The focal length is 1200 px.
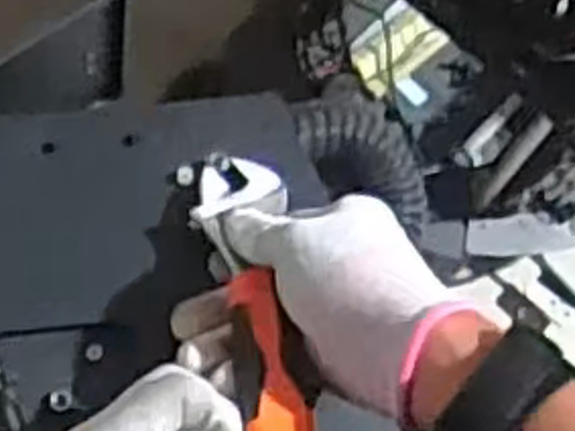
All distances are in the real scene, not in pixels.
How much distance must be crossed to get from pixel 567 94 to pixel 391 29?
11.55 inches

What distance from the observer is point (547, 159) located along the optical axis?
1.274 m

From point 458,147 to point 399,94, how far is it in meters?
0.093

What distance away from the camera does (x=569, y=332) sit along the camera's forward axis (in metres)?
1.533

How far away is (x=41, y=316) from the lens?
0.564 m

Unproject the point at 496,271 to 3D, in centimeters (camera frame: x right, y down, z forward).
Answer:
(26.2, 7.2, 156.1)

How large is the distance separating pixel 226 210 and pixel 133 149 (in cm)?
6.5

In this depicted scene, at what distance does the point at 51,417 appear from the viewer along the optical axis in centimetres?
55.2

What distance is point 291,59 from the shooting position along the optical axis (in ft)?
4.697

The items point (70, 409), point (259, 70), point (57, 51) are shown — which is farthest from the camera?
point (259, 70)

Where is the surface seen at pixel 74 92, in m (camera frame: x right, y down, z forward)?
(-0.178, -0.103, 0.998)

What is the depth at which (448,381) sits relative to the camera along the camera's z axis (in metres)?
0.456

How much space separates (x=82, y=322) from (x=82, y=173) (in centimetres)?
7.5

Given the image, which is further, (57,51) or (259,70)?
(259,70)

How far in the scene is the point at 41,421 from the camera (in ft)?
1.805

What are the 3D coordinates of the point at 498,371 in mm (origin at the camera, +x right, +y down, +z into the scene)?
(76, 57, 448)

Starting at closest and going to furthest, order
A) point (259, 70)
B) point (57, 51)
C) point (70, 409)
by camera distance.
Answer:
point (70, 409) < point (57, 51) < point (259, 70)

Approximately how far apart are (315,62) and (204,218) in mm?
878

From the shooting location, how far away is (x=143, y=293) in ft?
1.892

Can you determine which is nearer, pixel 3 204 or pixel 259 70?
pixel 3 204

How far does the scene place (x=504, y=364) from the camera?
1.469 feet

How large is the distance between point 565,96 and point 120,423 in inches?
32.38
